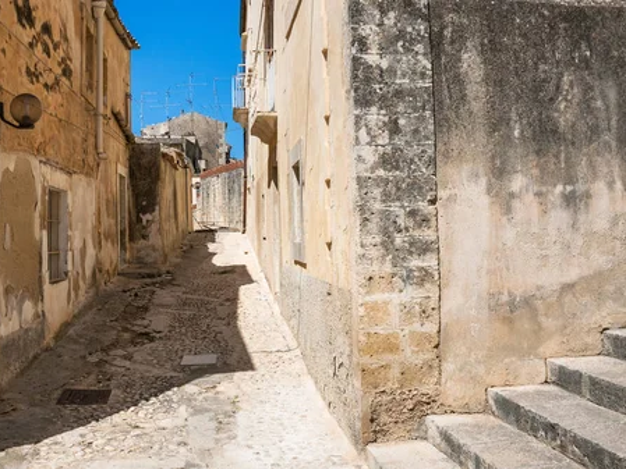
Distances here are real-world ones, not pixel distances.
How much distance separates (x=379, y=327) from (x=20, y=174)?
13.9 feet

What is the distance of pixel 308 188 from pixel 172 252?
9.94m

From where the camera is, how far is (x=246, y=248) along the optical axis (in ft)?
57.4

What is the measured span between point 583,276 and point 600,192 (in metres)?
0.62

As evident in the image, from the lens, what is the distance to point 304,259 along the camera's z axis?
20.6 feet

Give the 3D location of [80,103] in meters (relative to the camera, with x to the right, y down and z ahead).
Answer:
(-3.60, -2.03, 8.91)

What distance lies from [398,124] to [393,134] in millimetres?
76

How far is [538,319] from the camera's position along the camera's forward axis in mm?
4336

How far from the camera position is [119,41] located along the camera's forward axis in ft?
40.4

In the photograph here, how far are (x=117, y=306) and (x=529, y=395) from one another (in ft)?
22.2

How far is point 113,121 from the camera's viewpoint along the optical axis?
11.2 meters

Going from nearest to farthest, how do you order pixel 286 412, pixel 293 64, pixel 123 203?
1. pixel 286 412
2. pixel 293 64
3. pixel 123 203

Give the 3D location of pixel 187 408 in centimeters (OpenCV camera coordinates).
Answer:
(-116, 161, 538)

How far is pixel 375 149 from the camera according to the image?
4.10 meters

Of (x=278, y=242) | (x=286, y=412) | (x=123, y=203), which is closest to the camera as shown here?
(x=286, y=412)

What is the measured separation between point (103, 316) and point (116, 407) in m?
3.41

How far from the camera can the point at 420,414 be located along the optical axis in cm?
416

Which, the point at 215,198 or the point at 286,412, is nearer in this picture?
the point at 286,412

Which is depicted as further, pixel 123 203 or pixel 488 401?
pixel 123 203

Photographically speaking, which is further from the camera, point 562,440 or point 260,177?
point 260,177

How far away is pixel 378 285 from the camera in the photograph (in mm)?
4082

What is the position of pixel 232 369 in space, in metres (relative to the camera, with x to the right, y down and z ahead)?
(-0.91, 1.52, 6.57)

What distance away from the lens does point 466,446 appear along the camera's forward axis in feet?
11.7
